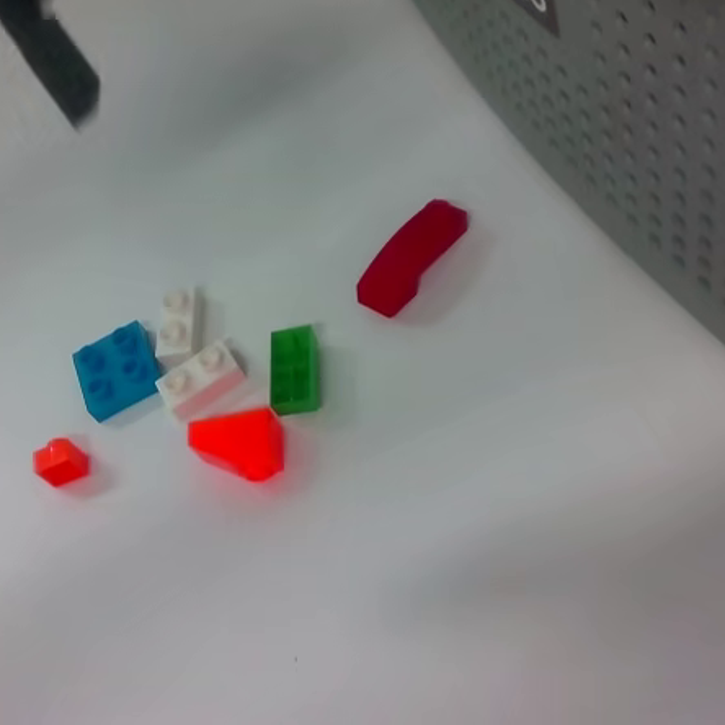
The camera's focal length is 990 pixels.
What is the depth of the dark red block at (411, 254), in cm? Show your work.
True size ≈ 5.0 cm
Edge pixels: (369, 308), (451, 205)
Size in the image = √((451 − 369)² + (308 − 205)²) = 132 px
Depth = focal length × true size / size in the image = 990 × 5.0 / 132 = 37.5 cm
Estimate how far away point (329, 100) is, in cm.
43.1
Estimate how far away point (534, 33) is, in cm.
29.2
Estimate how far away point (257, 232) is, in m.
0.41
